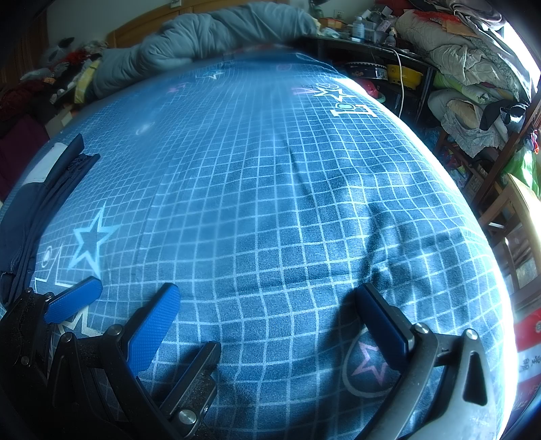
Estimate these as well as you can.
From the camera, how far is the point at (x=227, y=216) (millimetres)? The depth is 148 millimetres.
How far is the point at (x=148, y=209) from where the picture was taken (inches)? Approximately 6.7 inches.
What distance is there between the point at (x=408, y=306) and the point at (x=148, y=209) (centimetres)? The distance is about 20.6 centimetres.
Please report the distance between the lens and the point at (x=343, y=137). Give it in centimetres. I'd estimate 18.2 centimetres.
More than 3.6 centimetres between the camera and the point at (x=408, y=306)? Yes
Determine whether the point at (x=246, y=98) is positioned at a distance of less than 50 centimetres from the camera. Yes
